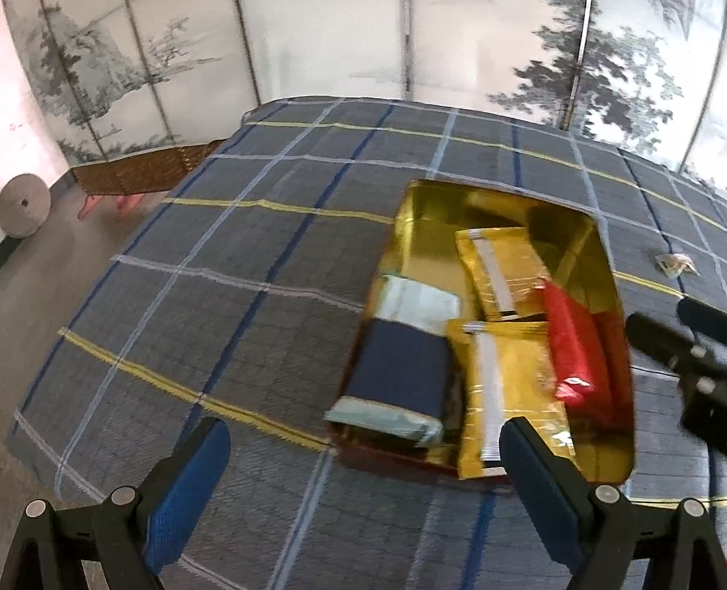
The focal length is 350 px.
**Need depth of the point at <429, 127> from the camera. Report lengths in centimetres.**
49cm

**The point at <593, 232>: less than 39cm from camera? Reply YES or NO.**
YES

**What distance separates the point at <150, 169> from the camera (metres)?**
1.43m

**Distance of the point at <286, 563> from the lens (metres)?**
0.16m

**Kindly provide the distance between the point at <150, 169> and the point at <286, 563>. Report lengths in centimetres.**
179cm

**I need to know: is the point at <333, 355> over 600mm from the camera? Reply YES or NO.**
NO

